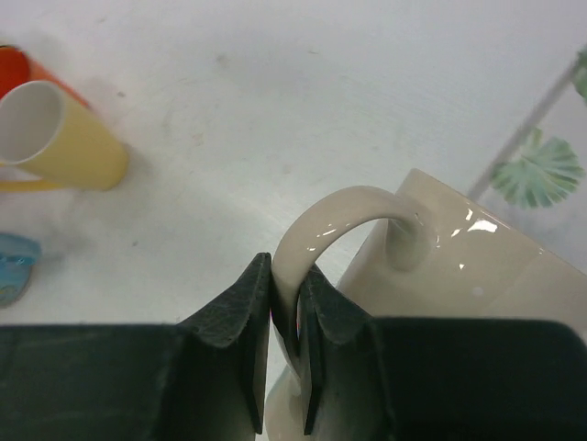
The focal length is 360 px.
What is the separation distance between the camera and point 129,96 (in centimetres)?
42.1

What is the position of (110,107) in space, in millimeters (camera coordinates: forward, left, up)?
(423, 214, 132)

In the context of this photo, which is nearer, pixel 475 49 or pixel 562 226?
pixel 562 226

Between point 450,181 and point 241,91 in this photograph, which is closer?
point 450,181

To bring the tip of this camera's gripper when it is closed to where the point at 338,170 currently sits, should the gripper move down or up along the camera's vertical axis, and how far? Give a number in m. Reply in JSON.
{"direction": "up", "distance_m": 0.065}

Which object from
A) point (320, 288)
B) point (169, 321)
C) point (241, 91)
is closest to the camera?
point (320, 288)

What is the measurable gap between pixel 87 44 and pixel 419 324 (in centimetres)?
55.6

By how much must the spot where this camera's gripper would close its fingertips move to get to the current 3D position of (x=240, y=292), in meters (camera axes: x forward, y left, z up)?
(-0.048, 0.011, -0.002)

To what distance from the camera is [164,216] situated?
1.215ft

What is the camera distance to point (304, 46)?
0.385 meters

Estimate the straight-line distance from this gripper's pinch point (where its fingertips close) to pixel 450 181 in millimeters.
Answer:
224

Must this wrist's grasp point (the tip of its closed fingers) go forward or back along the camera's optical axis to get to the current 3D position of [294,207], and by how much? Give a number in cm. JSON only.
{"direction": "forward", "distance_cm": 19.3}

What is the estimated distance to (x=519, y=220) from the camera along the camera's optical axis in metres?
0.291

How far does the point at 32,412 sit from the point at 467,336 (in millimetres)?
38

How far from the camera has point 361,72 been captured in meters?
0.362

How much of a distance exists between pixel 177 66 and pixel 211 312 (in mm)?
401

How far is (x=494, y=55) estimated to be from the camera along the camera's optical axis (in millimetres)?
336

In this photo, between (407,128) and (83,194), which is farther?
(83,194)

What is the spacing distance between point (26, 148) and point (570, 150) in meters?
0.484

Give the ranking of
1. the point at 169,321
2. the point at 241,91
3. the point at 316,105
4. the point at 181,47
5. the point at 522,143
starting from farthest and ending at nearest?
the point at 181,47
the point at 241,91
the point at 316,105
the point at 169,321
the point at 522,143

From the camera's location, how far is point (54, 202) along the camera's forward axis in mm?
406

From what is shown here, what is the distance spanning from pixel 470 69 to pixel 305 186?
0.191 metres

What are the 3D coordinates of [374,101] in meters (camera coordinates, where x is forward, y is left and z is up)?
(0.351, -0.081, 0.115)

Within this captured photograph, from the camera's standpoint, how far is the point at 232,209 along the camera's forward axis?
35.5 centimetres

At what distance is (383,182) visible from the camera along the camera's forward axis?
329 millimetres

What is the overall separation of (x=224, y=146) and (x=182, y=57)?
0.439ft

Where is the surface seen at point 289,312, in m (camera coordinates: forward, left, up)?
(0.122, 0.001, -0.031)
